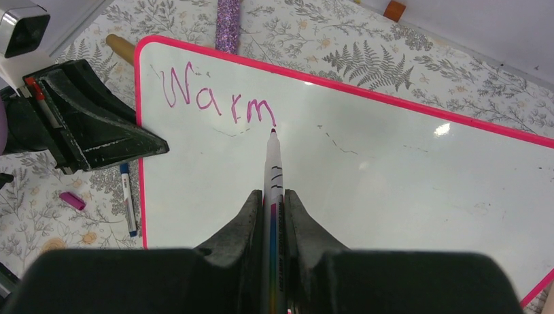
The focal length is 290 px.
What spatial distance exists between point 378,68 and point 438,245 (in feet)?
1.10

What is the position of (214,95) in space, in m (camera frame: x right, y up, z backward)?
(-0.058, 0.056, -0.272)

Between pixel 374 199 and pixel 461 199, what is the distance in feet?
0.23

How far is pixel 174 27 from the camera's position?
56.3 cm

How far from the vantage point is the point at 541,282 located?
26.0 centimetres

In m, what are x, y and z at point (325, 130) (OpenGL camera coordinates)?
(0.042, 0.023, -0.259)

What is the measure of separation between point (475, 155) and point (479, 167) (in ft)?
0.04

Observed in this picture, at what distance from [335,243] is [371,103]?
17.9cm

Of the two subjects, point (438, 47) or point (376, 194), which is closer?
point (376, 194)

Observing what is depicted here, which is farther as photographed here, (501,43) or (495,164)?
(501,43)

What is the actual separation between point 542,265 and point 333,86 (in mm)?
239

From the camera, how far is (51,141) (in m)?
0.28

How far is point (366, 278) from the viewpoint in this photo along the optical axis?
3.1cm

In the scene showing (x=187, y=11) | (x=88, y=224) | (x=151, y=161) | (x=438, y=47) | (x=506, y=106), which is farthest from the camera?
(x=187, y=11)

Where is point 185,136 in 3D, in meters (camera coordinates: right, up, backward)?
(-0.093, 0.021, -0.300)

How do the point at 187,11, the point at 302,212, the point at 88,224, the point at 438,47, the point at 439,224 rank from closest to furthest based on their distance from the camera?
the point at 302,212 → the point at 439,224 → the point at 88,224 → the point at 438,47 → the point at 187,11

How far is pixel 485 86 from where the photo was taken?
1.621 ft

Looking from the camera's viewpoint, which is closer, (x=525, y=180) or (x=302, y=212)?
(x=302, y=212)

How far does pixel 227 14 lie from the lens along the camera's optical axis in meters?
0.52

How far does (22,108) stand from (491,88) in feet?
2.10

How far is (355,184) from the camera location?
276 mm

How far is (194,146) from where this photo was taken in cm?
30.3

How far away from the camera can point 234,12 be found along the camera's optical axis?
0.53 m
